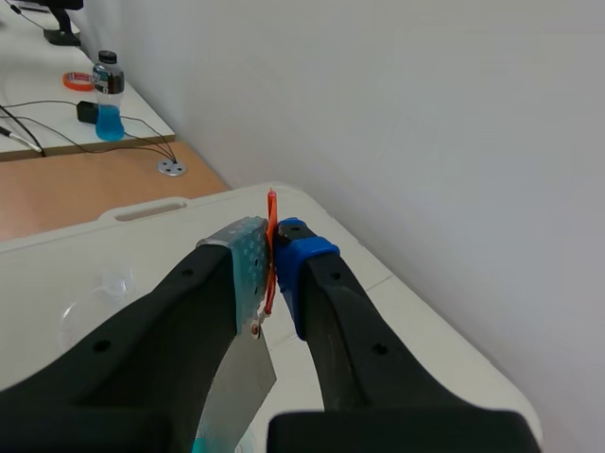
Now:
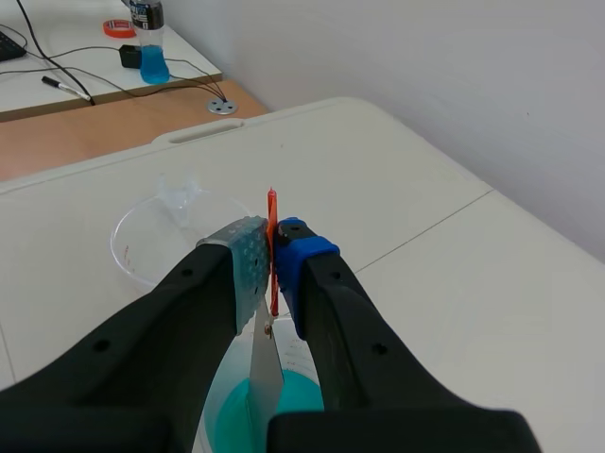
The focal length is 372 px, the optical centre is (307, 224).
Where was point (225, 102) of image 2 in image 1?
[175, 163]
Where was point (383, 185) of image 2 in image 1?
hidden
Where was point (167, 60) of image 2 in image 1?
[123, 118]
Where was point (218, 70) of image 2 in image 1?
[172, 131]
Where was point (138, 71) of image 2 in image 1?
[93, 126]
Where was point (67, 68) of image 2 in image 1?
[20, 118]
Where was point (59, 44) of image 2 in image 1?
[15, 95]
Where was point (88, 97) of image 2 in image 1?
[39, 149]
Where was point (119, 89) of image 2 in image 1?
[72, 143]
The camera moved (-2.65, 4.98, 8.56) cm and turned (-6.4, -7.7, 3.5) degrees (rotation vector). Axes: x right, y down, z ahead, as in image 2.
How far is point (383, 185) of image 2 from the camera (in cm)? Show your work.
Match in image 1: hidden, so can't triangulate
Depth: about 46.2 cm
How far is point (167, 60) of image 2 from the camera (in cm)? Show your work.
Match in image 1: (123, 118)
Lens distortion: small
Corrected for the turn = (123, 118) rotated by (6.4, 7.7, -3.5) degrees = (169, 89)
Shift in y = 89 - 60 = 29 px
Pixels from centre = 89 - 224 = -135 px
Depth = (focal length * move down - pixels from centre * move ahead) / shift = (372 * 4.98 - (-135) * 8.56) / 29 = (1852.56 - (-1155.6)) / 29 = 3008.16 / 29 = 103.7 cm
